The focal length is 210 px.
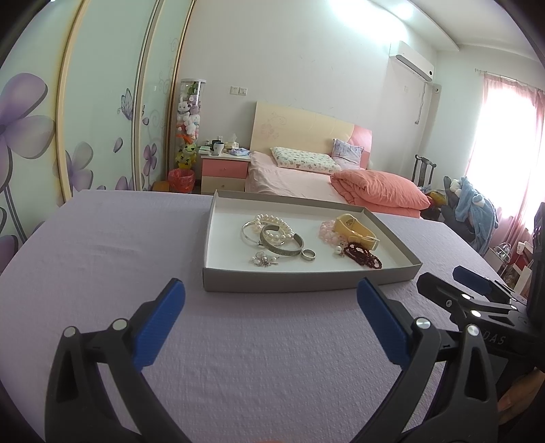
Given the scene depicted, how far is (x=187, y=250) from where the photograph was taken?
265 millimetres

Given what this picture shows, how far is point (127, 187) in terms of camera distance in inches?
44.47

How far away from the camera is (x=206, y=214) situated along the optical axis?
0.356 meters

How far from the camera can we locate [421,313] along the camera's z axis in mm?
222

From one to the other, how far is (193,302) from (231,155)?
1.862m

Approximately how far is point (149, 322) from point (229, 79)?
7.480ft

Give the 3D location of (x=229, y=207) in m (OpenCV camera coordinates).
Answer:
(-0.076, -0.027, 0.375)

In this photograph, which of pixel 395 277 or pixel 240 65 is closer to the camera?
pixel 395 277

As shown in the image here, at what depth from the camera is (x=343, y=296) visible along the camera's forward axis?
0.242m

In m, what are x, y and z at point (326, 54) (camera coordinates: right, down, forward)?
(0.623, -1.889, 1.735)

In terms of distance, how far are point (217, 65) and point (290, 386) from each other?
7.722 ft

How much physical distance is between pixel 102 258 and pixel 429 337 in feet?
1.048

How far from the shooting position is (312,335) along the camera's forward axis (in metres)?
0.187

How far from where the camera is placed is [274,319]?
7.79 inches

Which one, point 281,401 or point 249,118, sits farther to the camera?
point 249,118

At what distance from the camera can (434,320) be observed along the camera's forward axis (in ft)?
0.689

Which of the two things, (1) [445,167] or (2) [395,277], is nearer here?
(2) [395,277]

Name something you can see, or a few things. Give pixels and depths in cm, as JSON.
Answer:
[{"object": "lilac cloth", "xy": [119, 245], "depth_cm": 23.7}, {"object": "tray", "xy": [307, 283], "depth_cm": 22.9}]
